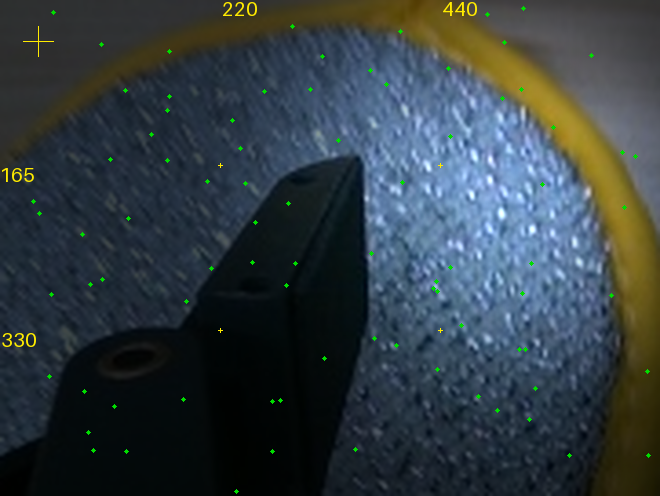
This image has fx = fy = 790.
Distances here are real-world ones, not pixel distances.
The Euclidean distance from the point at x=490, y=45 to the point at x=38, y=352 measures 0.081 meters.
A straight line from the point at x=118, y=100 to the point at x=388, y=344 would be 0.060 meters long.
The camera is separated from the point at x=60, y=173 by 0.131 meters.
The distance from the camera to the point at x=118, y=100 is 0.133 meters.
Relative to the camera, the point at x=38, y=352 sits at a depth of 0.122 meters.
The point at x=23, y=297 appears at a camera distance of 0.125 meters.
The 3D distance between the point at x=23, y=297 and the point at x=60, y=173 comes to 0.020 meters.
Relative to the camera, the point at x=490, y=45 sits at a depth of 0.125 meters.
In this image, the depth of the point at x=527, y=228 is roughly 0.108 meters.
